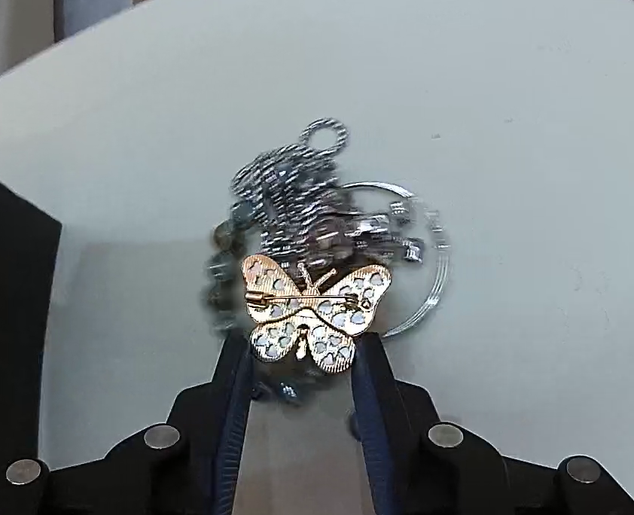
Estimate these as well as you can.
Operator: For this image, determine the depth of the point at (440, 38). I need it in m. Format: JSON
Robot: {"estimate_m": 0.16}
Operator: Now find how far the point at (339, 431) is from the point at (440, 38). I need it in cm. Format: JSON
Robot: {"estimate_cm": 15}
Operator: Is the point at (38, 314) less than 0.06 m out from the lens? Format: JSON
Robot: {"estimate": false}
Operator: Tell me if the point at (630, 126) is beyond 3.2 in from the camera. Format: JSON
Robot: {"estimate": true}
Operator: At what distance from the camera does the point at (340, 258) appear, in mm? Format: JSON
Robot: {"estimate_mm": 133}
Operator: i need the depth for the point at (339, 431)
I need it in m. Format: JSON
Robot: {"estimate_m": 0.13}
